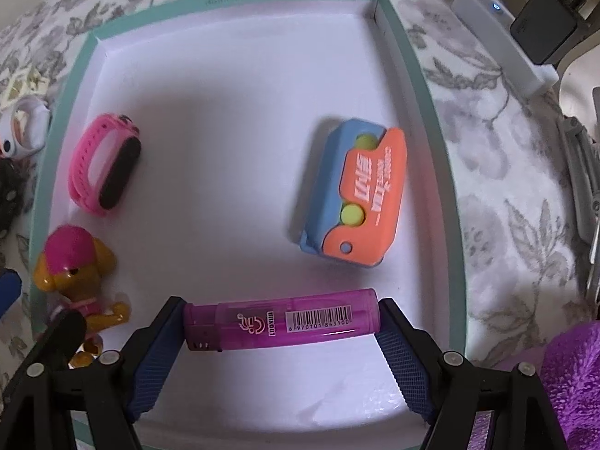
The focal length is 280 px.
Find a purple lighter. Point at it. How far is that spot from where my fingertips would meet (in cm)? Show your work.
Where the fingertips would meet: pixel (280, 301), depth ≈ 12.9 cm
Purple lighter: pixel (282, 318), depth ≈ 10.3 cm
Forward = object depth - fingertip depth = 10.3 - 12.9 = -2.6 cm
Right of the fingertips ≈ 0.1 cm
Down from the fingertips ≈ 0.0 cm
Distance = √(forward² + right² + down²) = √((-2.6)² + 0.1² + 0.0²) = 2.6 cm
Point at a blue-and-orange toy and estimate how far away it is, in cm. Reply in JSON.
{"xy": [358, 205], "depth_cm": 12.0}
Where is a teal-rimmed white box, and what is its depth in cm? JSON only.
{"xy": [420, 84], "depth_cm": 12.7}
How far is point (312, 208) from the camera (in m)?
0.128
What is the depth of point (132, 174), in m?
0.153
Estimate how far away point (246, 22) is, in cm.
17.0
